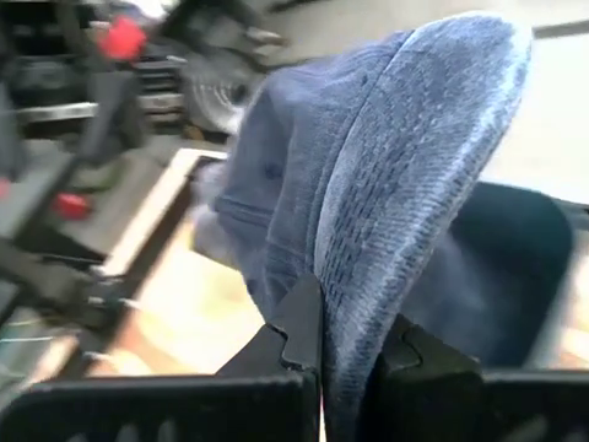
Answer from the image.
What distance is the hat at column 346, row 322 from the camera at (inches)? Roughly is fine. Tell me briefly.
Depth: 3 inches.

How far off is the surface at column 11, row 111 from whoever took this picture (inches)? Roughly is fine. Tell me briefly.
The camera is 11 inches from the surface at column 11, row 111.

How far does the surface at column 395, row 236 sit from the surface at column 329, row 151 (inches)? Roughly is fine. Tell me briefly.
Around 2 inches.

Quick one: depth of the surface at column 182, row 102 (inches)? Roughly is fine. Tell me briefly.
I'd say 12 inches.

